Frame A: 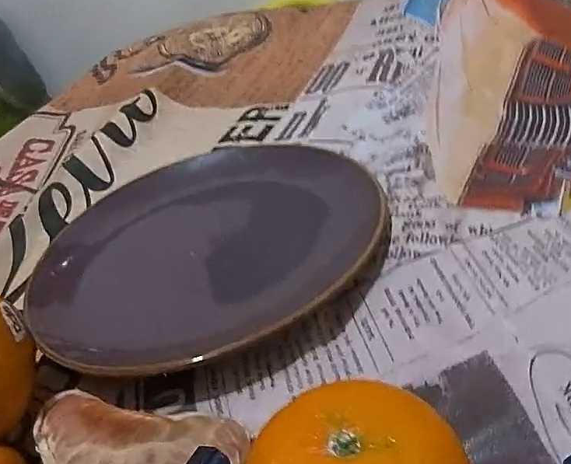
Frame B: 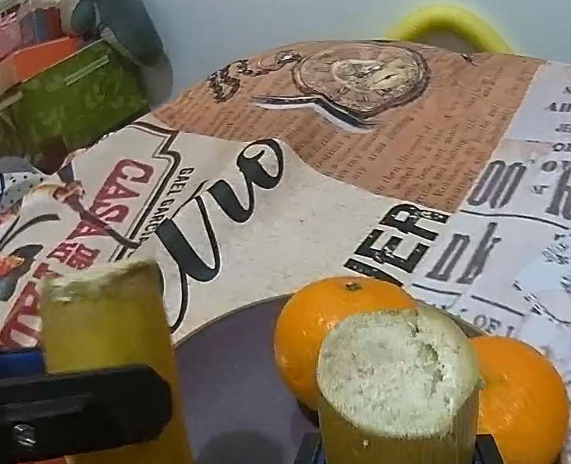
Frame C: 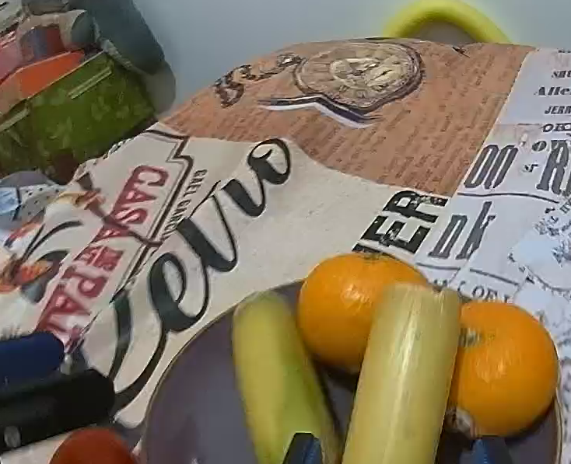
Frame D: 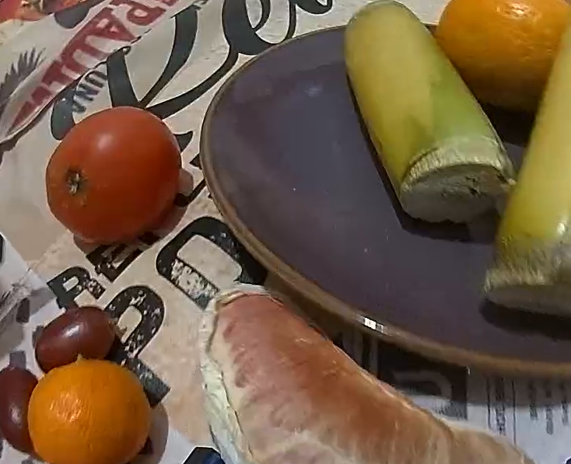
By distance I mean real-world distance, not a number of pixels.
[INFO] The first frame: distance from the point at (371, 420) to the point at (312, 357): 70 mm
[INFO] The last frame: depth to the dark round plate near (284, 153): 164 mm
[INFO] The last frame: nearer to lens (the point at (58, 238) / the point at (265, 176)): the point at (265, 176)
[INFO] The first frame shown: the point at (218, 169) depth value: 314 mm
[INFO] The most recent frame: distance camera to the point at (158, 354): 138 mm
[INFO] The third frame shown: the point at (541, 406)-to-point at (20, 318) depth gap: 169 mm
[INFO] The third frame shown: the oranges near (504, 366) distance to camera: 169 mm
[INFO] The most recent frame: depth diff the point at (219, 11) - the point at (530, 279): 162 mm
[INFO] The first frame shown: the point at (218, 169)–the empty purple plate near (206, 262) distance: 85 mm
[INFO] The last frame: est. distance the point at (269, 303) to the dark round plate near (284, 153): 58 mm
